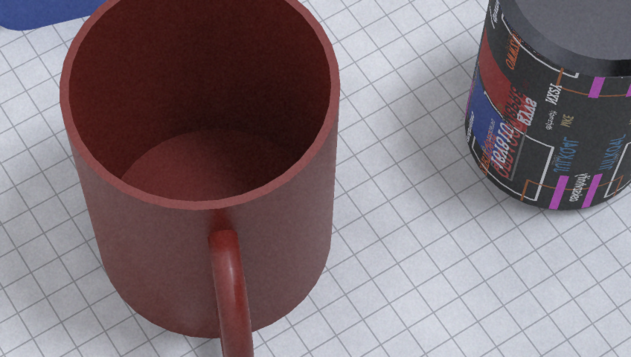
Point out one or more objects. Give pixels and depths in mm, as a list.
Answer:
- mug (206, 139): 598 mm

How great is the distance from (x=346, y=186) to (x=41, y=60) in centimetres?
13.8

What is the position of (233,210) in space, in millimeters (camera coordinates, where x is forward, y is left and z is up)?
(469, 26, -10)

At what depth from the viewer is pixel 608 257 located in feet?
1.91

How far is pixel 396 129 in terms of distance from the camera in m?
0.61

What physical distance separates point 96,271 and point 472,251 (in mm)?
146

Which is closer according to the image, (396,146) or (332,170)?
(332,170)

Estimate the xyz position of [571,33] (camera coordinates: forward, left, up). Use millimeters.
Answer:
(498, -85, 48)

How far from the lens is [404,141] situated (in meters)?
0.60

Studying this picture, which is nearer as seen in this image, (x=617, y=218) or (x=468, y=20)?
(x=617, y=218)

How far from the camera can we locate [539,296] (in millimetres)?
574

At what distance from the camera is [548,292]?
575mm

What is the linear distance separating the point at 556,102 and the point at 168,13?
13.8 cm

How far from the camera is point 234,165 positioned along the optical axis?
1.945 ft

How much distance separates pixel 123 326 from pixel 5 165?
8.5cm

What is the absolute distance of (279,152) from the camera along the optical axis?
59.6 cm

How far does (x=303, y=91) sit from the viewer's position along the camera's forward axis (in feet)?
1.77

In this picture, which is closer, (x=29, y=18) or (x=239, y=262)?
(x=239, y=262)
